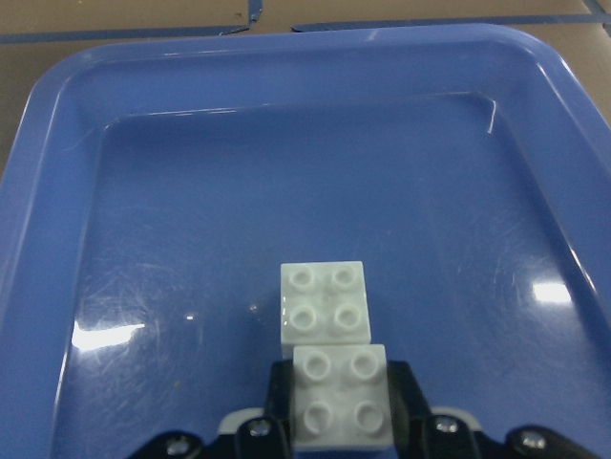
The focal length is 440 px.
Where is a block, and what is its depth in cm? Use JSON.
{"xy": [323, 298], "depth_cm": 16.2}
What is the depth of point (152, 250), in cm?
19.6
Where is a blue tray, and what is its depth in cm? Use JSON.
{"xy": [435, 155], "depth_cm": 22.9}
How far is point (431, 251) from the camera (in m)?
0.197
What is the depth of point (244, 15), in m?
0.300
